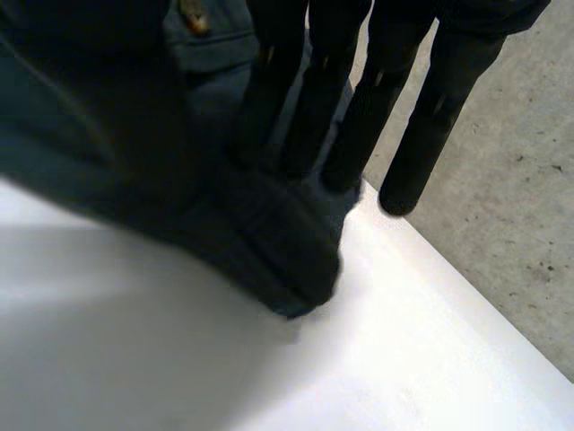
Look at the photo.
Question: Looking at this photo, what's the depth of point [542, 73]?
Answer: ~42.3 cm

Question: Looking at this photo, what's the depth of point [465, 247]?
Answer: ~46.2 cm

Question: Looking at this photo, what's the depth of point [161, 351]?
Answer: ~22.1 cm

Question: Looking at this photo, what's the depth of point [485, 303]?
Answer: ~43.2 cm

